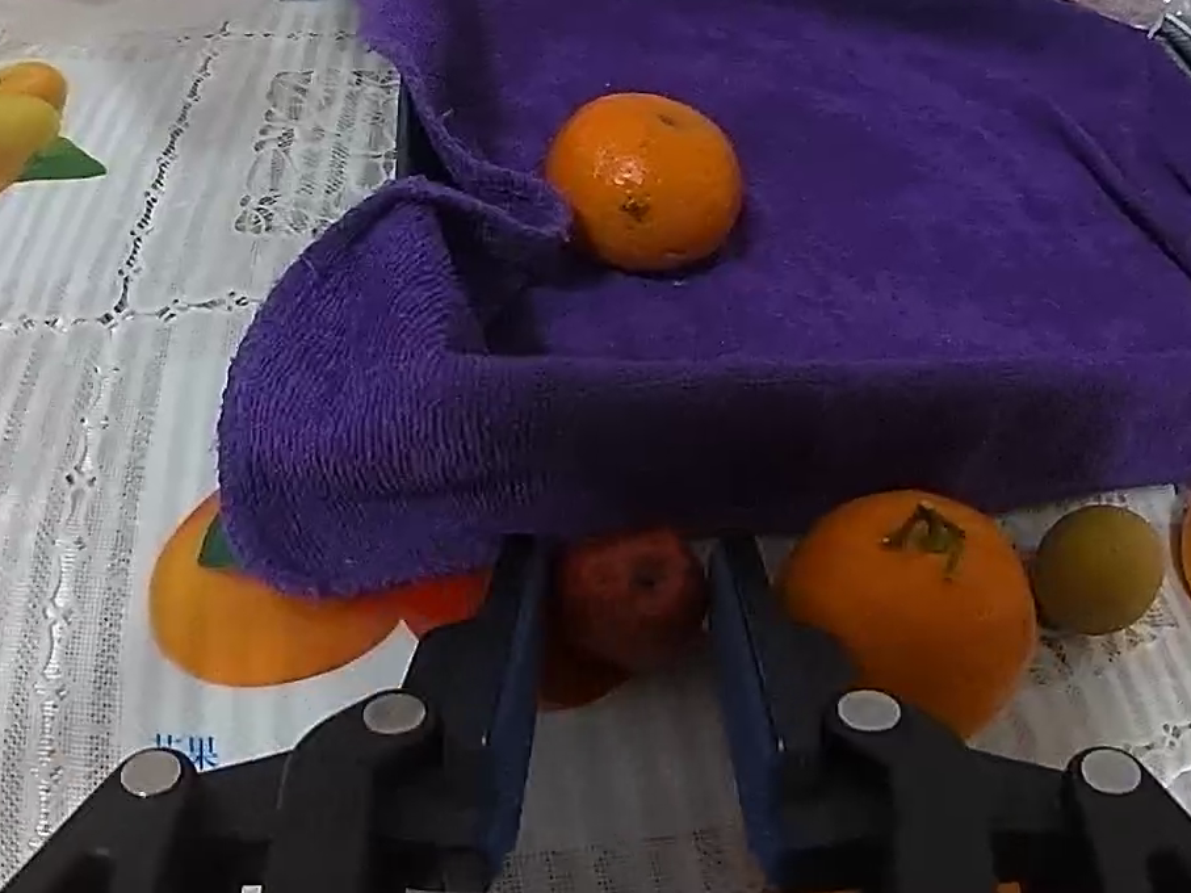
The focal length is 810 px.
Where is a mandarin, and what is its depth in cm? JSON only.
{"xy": [642, 180], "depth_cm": 15.7}
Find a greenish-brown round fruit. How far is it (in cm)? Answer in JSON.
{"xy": [1098, 569], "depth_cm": 13.0}
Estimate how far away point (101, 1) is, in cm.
22.1
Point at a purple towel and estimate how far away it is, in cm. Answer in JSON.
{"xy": [902, 177], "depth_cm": 22.6}
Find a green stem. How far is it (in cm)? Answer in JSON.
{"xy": [925, 533], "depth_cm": 11.0}
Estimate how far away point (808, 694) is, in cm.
8.2
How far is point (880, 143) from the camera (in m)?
0.236
